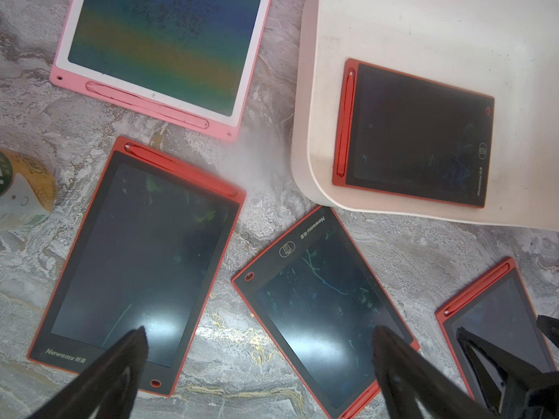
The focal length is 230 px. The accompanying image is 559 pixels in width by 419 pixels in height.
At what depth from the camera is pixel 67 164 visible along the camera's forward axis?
0.217m

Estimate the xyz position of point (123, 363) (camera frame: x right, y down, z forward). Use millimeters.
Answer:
(-53, 49, 76)

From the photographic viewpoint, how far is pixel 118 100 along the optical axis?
0.225 meters

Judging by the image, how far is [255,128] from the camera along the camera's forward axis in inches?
10.56

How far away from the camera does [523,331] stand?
37.1 cm

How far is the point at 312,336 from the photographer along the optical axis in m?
0.286

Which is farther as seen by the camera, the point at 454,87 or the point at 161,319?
the point at 454,87

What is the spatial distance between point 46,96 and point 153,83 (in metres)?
0.103

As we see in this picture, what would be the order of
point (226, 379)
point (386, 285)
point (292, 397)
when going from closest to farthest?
1. point (226, 379)
2. point (292, 397)
3. point (386, 285)

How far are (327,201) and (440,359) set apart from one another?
0.284 metres

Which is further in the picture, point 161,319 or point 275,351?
point 275,351

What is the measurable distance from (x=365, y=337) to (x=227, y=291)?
18.2cm

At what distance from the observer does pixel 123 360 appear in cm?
7.7

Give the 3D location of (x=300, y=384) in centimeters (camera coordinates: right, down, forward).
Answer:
(2.4, 19.6, 28.7)

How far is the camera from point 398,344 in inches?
3.38

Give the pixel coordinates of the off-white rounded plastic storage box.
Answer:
[304, 109]

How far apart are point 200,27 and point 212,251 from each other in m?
0.228

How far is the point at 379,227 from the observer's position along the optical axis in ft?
1.026
